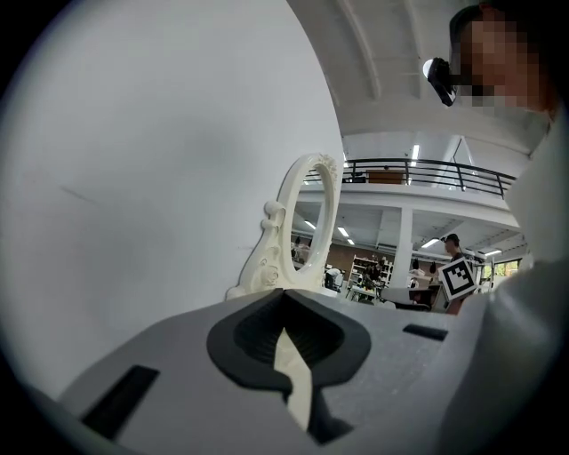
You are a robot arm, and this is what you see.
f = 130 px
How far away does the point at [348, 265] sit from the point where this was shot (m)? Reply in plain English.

In camera coordinates, the point at [348, 265] has a depth of 6.515 m.

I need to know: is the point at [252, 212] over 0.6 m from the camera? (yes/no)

No

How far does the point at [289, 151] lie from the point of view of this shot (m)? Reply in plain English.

The estimated depth of the point at [289, 151] from the camera is 0.498 m.

